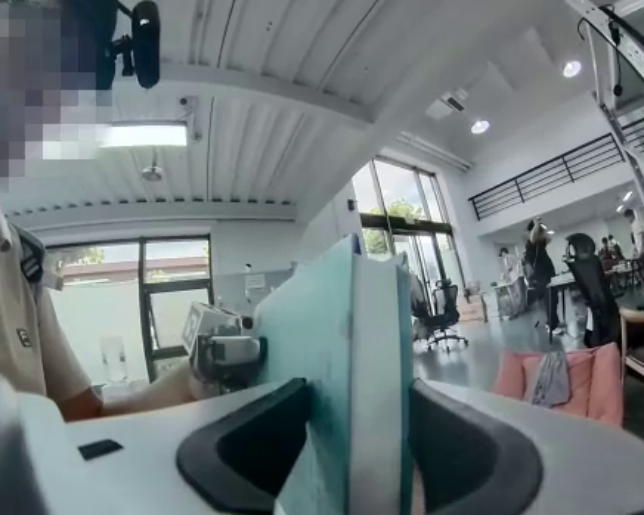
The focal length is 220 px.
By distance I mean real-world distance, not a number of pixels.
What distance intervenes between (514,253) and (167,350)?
7135mm

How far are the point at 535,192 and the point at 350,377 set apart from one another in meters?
7.322

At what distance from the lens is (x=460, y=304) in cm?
459.6

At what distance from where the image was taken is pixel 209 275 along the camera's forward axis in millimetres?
3018

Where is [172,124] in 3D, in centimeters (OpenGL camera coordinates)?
(-97.9, 85.2, -121.6)

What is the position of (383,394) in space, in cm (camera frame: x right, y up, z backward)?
(2.4, -5.7, -8.1)

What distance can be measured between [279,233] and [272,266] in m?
0.513

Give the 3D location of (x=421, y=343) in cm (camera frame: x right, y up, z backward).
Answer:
(190.0, -165.7, -383.5)

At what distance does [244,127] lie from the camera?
1825 mm

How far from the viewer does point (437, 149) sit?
17.346ft

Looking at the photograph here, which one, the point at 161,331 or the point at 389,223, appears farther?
the point at 389,223

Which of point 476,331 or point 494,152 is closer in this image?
point 476,331

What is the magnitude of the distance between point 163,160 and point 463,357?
14.039ft

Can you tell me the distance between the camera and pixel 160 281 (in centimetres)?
273.3

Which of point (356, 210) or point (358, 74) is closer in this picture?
point (358, 74)

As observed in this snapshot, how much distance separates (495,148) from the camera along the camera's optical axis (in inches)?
199.75

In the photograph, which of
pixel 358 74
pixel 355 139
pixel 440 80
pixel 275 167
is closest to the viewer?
pixel 440 80

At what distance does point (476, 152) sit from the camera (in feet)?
18.488

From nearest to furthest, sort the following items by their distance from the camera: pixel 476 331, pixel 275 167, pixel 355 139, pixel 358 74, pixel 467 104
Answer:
pixel 358 74
pixel 355 139
pixel 275 167
pixel 476 331
pixel 467 104

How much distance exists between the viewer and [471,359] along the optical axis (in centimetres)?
237.0

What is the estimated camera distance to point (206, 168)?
7.391ft

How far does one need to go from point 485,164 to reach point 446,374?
21.074 feet

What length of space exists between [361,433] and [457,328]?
5.282 meters
